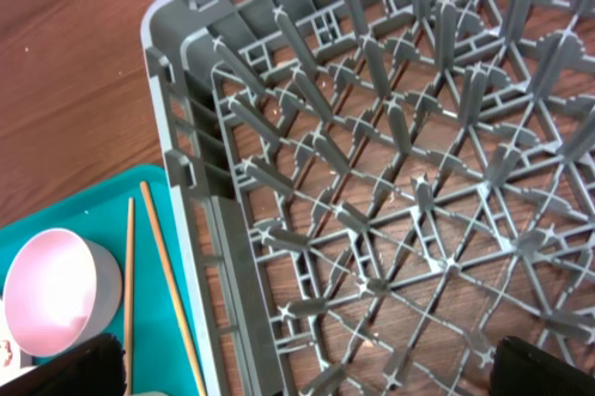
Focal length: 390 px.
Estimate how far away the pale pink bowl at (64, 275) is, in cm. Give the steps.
Physical span ≈ 12.0 cm
Edges: (5, 315), (114, 260)
Apparent span = √((114 − 5)² + (315 − 260)²) = 122 px
Distance from the camera = focal length × physical span ÷ apparent span = 390 × 12.0 ÷ 122 = 38.4 cm
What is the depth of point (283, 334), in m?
0.331
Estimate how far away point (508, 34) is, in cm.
29.9
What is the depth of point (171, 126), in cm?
29.4
